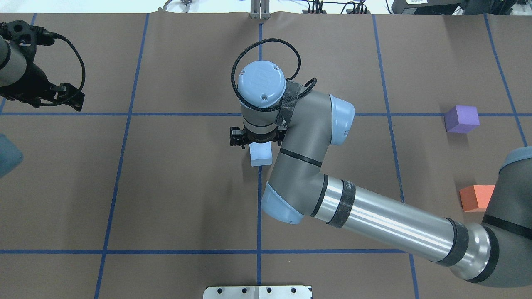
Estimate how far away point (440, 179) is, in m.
0.83
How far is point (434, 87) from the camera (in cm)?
93.9
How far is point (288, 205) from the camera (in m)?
0.46
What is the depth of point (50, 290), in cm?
71.3
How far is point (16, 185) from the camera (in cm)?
80.1
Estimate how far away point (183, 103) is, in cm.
90.9
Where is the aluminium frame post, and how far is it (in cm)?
(259, 9), 99.2 cm
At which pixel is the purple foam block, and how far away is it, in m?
(461, 119), 0.834 m
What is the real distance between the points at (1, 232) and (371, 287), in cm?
96.7
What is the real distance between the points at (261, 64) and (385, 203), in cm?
29.7
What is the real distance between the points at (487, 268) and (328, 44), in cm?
78.5
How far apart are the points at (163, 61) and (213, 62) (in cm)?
16.7
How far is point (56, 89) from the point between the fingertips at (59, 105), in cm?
11.1
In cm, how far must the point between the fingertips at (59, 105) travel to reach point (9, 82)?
18.1
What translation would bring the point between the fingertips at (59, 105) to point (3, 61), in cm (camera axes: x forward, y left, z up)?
-20.9, -6.1, 3.7
